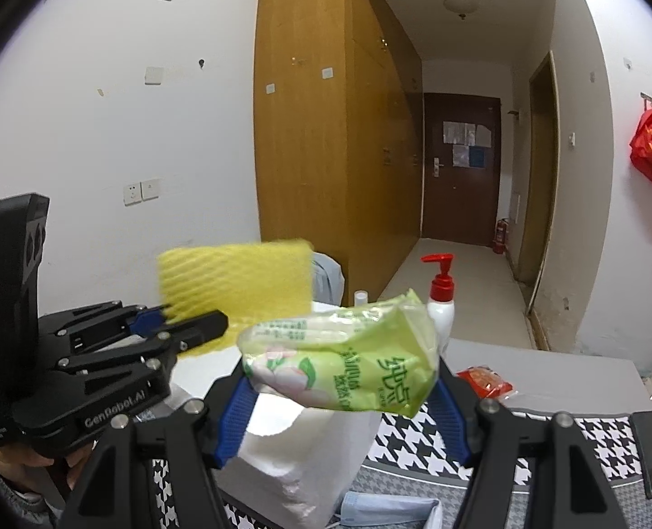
Q: Kindly provide the distance between the pump bottle @ (440, 305) and the green tissue pack @ (345, 364). Report lengths in mm. Just the number.
A: 237
Q: Could you check which is nearer to the camera, the pump bottle @ (440, 305) or the blue face mask @ (386, 512)?
A: blue face mask
Q: I'd like the distance from the camera to the red packet @ (486, 380). Report lengths in mm. Just the number.
A: 314
Q: Please identify which of the spot at pixel (135, 182) and the green tissue pack @ (345, 364) is nearest the camera.
A: green tissue pack @ (345, 364)
